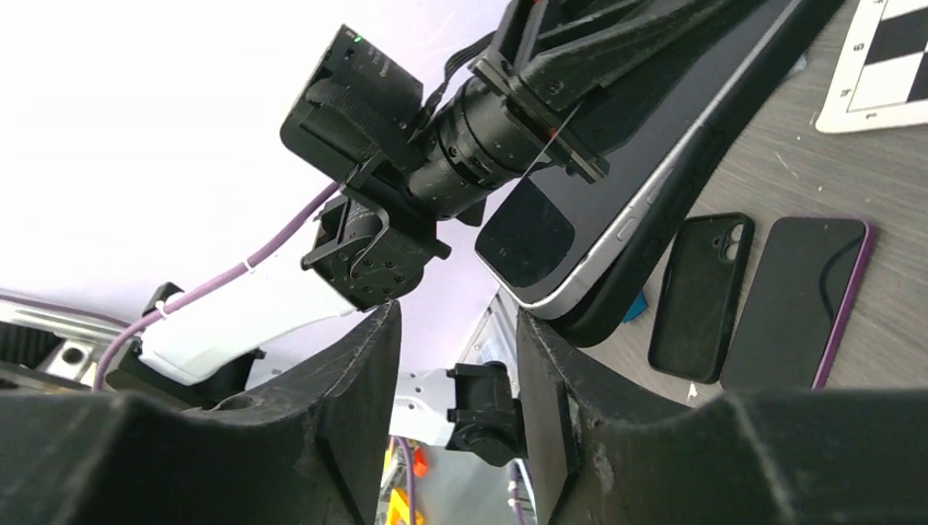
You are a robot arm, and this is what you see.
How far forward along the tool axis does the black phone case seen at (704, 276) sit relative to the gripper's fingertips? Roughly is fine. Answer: 18 centimetres
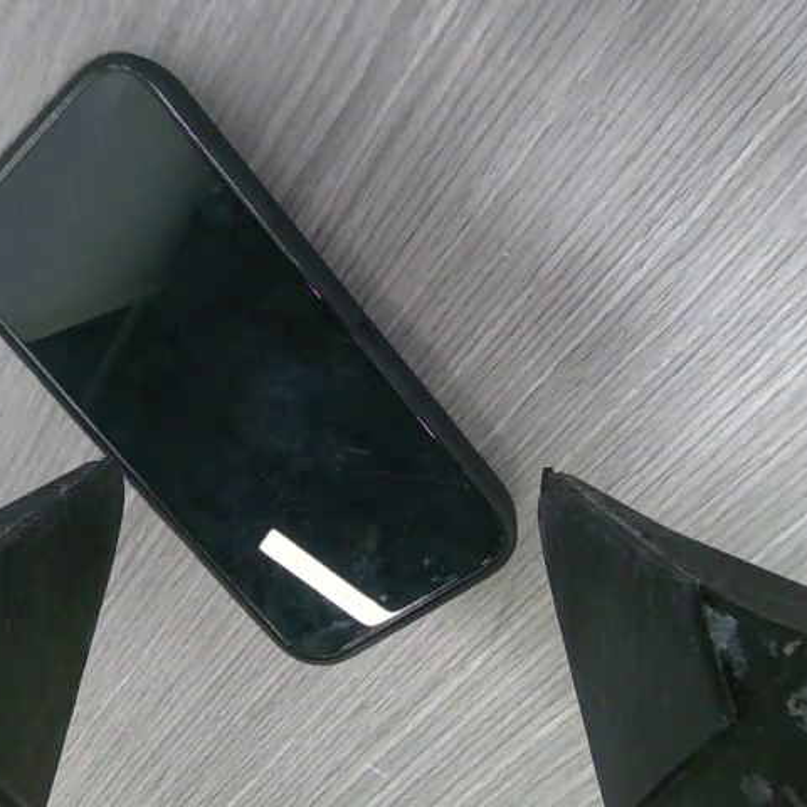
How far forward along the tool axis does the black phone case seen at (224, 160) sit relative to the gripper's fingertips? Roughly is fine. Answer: 6 centimetres
